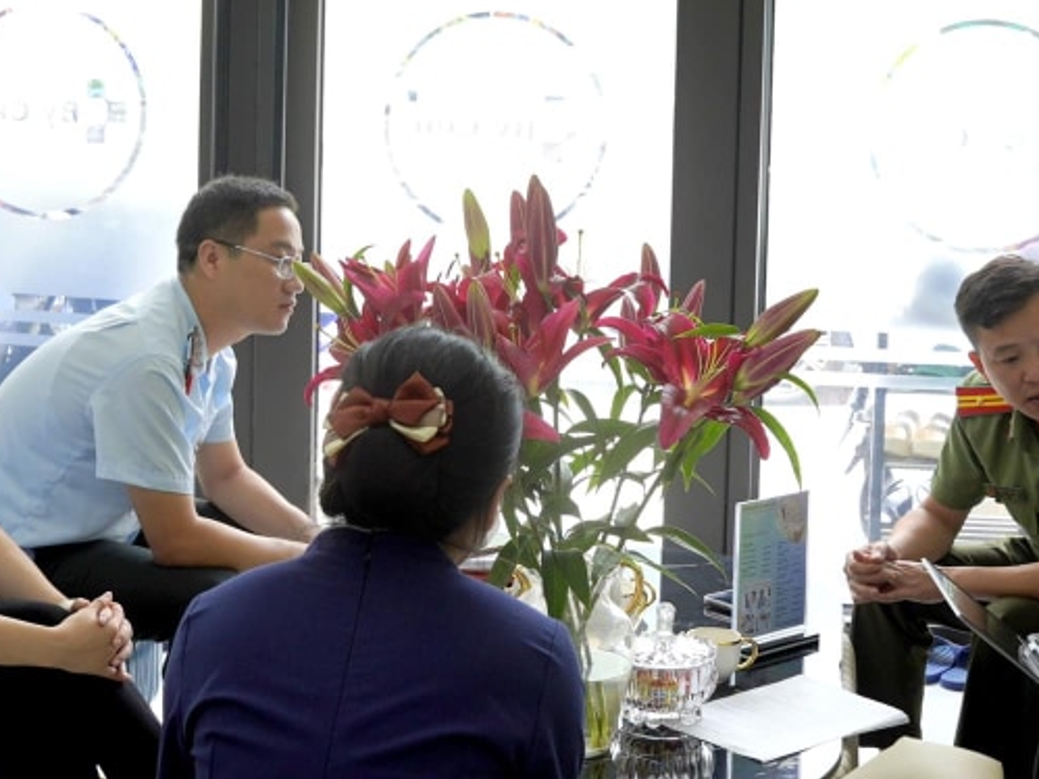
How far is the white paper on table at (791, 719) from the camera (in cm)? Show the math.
Edge pixels: (674, 728), (908, 721)
Physical size ~ 25.9 cm
Apparent size = sqrt((908 - 674)**2 + (728 - 721)**2) = 234 px
Focal length ~ 1860 px
Distance = focal length * physical size / apparent size = 1860 * 25.9 / 234 = 205.9 cm
